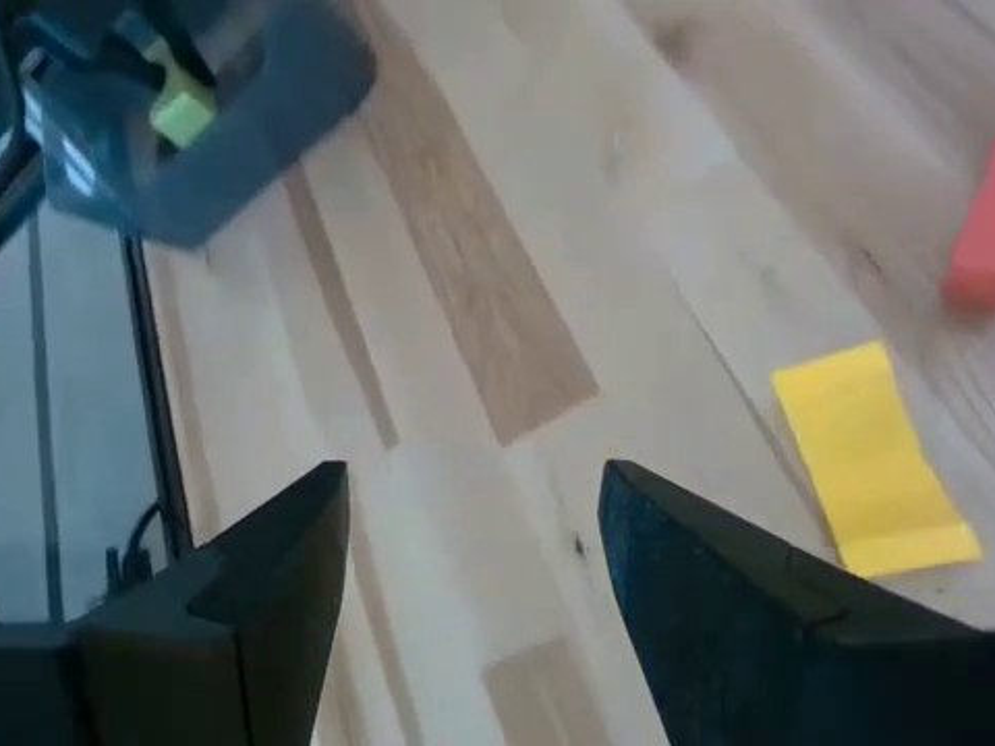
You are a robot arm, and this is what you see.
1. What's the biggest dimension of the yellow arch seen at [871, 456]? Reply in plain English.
I'd put the yellow arch seen at [871, 456] at 63 mm.
